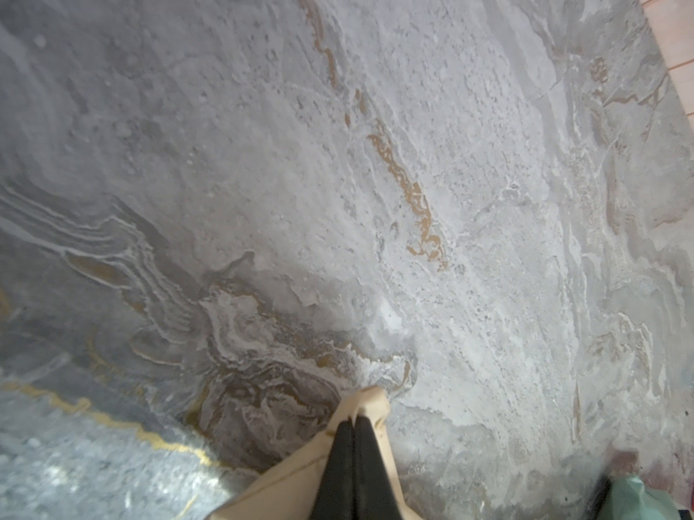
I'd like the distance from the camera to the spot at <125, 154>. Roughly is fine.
9 centimeters
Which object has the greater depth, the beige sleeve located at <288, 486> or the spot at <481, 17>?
The spot at <481, 17>
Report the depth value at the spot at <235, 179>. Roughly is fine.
10 centimeters
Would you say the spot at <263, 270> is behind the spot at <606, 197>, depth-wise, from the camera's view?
No
